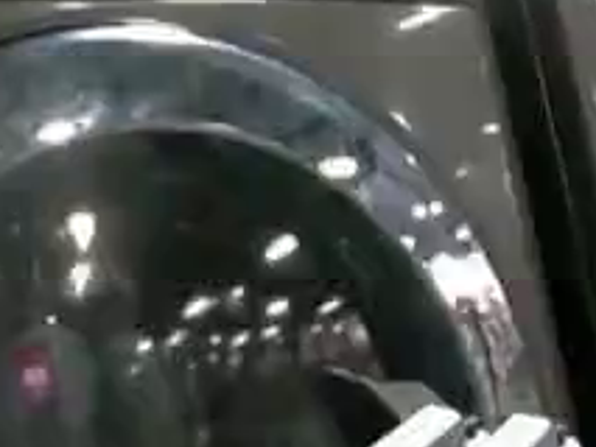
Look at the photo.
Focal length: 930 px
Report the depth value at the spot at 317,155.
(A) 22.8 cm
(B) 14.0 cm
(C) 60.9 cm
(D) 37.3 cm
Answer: (C) 60.9 cm
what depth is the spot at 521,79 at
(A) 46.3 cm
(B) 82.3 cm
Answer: (B) 82.3 cm
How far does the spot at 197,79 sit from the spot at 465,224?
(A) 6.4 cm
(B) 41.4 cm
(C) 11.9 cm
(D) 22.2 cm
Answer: (D) 22.2 cm
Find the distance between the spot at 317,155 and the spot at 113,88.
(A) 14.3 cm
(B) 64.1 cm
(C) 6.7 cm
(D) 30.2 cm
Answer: (A) 14.3 cm
